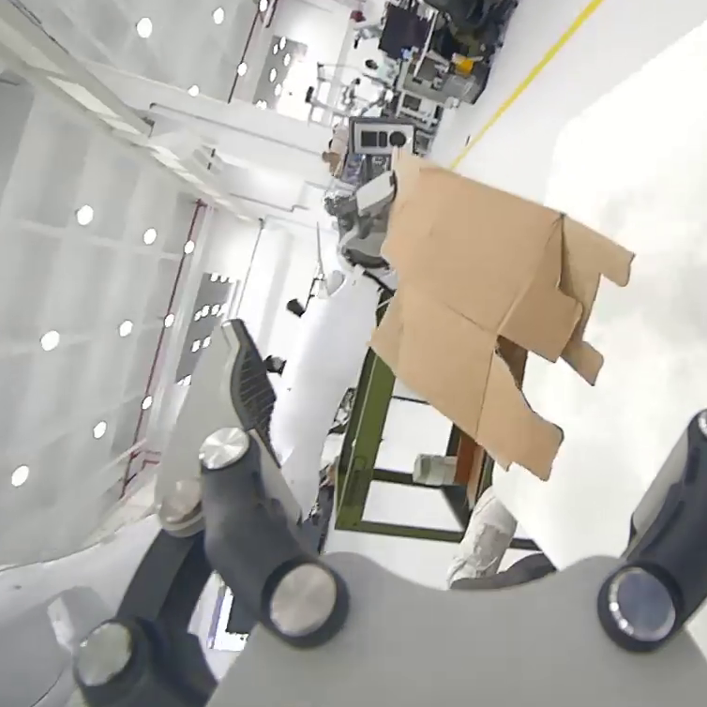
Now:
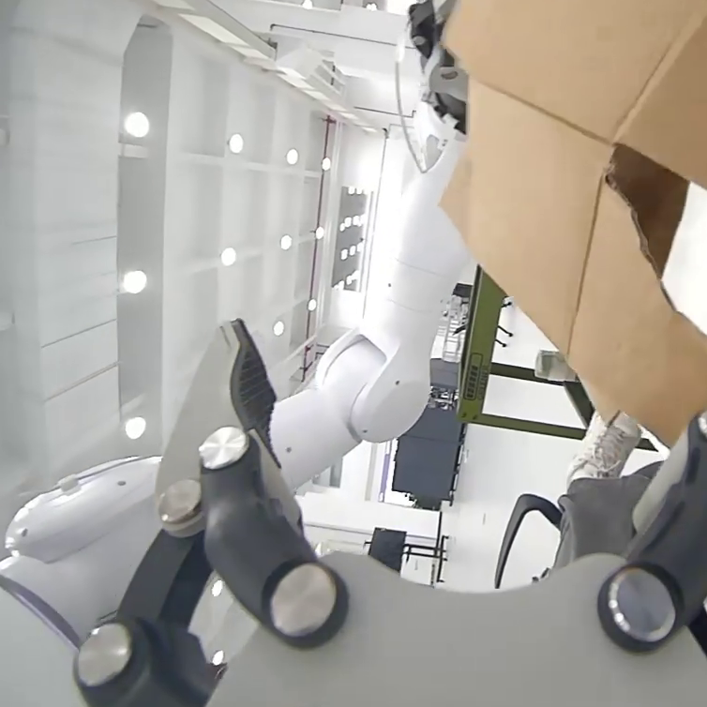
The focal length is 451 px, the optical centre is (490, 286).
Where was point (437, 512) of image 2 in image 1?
hidden
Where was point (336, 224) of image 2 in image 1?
[190, 312]
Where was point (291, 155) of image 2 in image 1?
[148, 234]
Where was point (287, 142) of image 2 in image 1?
[146, 220]
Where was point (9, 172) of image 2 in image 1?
out of view
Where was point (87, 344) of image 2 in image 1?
out of view
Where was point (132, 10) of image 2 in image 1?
out of view
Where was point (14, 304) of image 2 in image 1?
out of view
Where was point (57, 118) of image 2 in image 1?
out of view
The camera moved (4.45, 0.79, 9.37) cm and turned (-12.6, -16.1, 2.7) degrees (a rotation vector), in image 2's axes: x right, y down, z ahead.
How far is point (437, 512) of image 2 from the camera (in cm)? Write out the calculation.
Same point in image 1: hidden, so can't triangulate
Depth by eye: about 442.4 cm
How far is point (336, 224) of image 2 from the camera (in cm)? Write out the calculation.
Same point in image 1: (190, 312)
Lens distortion: small
Without the rotation = (190, 312) rotated by (12.6, 16.1, -2.7) degrees = (345, 224)
Shift in x = 345 - 336 = 9 px, too small to triangulate
Depth by eye: about 632.4 cm
